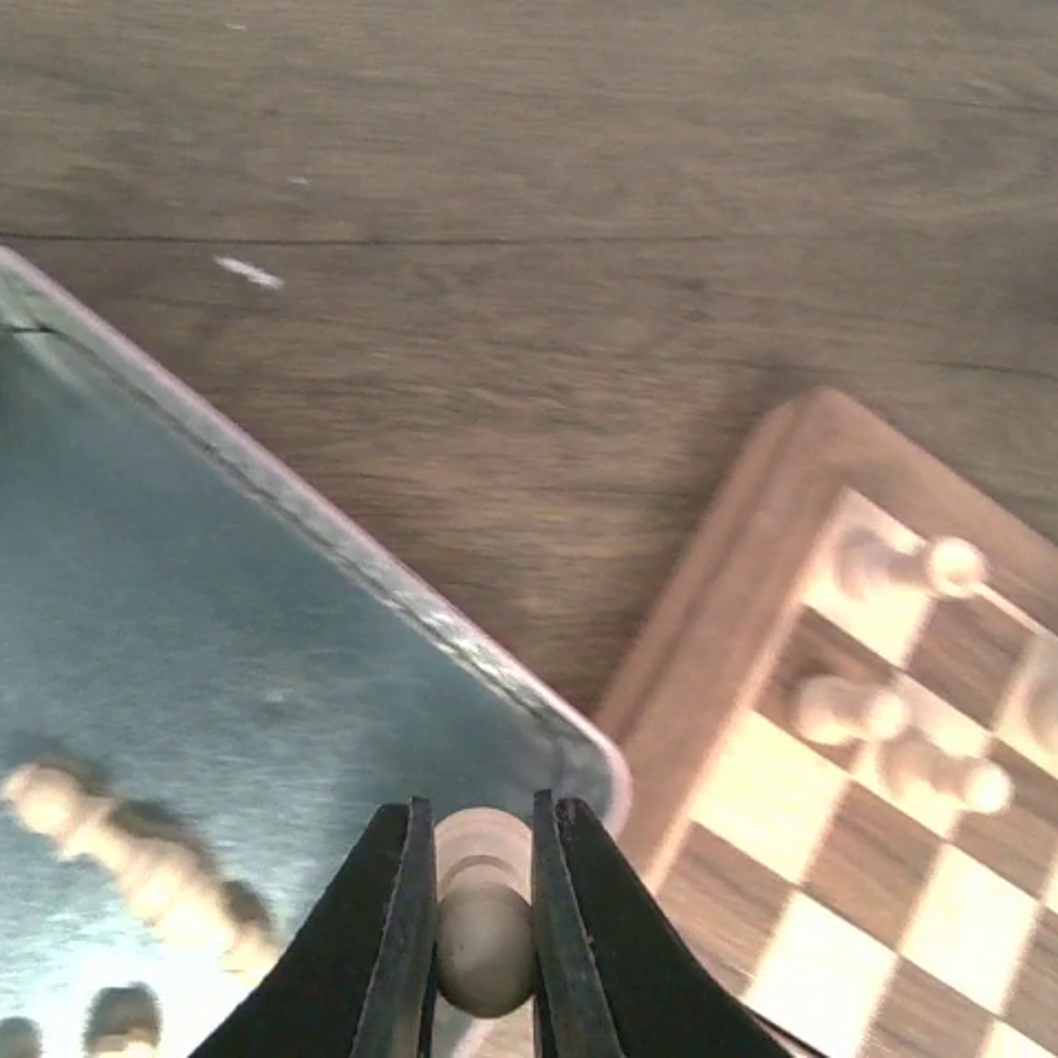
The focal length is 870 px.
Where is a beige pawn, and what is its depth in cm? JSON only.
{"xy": [915, 765], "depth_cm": 20.2}
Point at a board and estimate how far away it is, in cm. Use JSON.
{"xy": [884, 924], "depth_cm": 20.4}
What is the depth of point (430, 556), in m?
0.220
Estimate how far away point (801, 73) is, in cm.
26.6
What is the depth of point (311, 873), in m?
0.199
